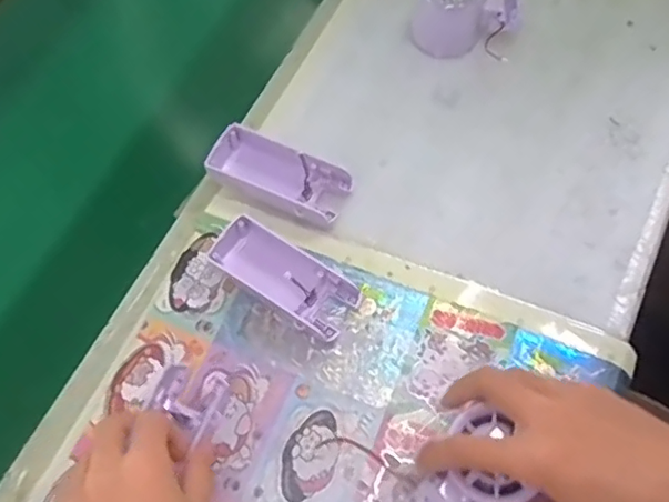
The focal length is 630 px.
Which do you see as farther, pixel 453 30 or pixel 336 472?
pixel 453 30

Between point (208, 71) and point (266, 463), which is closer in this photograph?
point (266, 463)

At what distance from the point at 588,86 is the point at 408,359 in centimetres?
28.0

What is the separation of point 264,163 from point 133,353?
175 mm

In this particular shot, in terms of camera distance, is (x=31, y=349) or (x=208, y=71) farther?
(x=208, y=71)

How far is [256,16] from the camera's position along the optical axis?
735 millimetres

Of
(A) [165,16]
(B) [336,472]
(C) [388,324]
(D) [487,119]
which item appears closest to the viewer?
(B) [336,472]

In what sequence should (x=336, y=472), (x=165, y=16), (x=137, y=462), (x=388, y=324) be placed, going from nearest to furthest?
(x=137, y=462) < (x=336, y=472) < (x=388, y=324) < (x=165, y=16)

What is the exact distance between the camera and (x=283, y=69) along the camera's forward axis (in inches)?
23.00

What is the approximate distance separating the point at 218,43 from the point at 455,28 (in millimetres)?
309

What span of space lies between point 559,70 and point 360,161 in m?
0.190

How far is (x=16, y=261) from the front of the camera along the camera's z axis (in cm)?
68.5

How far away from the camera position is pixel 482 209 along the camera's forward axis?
49.7cm

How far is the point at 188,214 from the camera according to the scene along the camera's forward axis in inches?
20.16

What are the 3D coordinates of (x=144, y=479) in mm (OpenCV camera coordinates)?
(-98, 119, 326)

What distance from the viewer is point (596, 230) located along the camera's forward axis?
48.4cm

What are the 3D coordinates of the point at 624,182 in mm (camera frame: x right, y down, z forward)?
(227, -53, 496)

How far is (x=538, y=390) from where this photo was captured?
352 mm

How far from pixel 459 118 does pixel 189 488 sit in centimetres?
35.2

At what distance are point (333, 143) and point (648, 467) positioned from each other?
1.065 feet

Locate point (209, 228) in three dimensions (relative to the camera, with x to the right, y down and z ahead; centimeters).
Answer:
(-9.6, -1.7, 49.1)

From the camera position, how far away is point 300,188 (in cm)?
49.5

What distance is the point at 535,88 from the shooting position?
0.533m
